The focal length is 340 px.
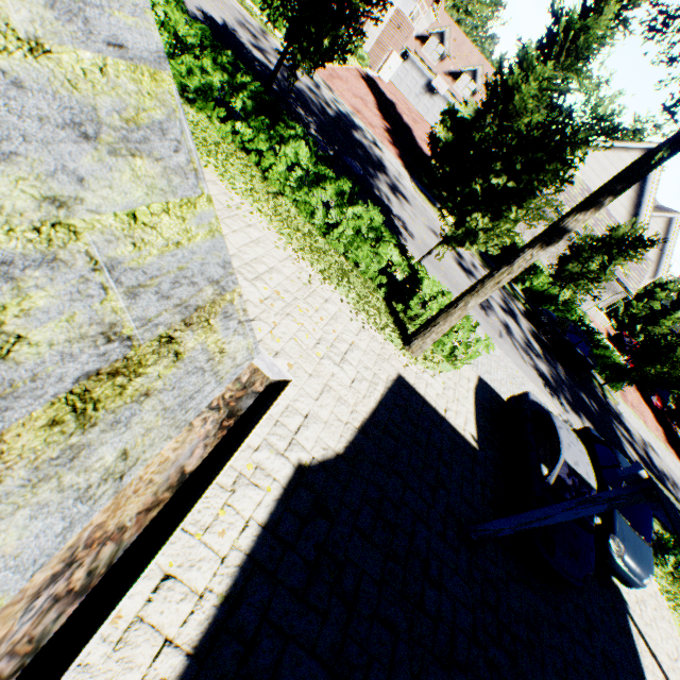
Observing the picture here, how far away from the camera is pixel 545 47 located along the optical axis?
65.1 ft

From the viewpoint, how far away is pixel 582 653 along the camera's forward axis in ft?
23.1

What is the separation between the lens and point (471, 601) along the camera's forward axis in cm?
594

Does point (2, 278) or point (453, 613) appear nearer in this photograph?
point (2, 278)

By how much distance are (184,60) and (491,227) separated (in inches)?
384

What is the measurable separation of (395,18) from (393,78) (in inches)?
399

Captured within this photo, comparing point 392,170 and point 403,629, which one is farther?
point 392,170

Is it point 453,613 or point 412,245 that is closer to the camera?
point 453,613

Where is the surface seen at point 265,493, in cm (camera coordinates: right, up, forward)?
(-104, -212, 470)

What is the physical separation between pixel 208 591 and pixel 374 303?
295 inches

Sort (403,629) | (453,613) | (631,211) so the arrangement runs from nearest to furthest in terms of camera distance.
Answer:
(403,629), (453,613), (631,211)

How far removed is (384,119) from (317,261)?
23351mm

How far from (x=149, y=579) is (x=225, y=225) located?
21.0 feet

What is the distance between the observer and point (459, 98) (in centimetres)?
3716

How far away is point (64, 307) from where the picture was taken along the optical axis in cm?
73

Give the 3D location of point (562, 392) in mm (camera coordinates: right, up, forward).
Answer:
(11160, -2637, 17047)

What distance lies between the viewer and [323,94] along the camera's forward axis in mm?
20375

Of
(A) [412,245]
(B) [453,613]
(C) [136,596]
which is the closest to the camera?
(C) [136,596]

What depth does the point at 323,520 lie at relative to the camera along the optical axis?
504cm

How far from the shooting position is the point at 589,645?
7.32m

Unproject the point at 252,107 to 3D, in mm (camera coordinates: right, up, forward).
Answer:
(-2324, 6156, 9016)

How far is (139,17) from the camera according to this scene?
0.88m

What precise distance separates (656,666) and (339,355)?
11.2 meters
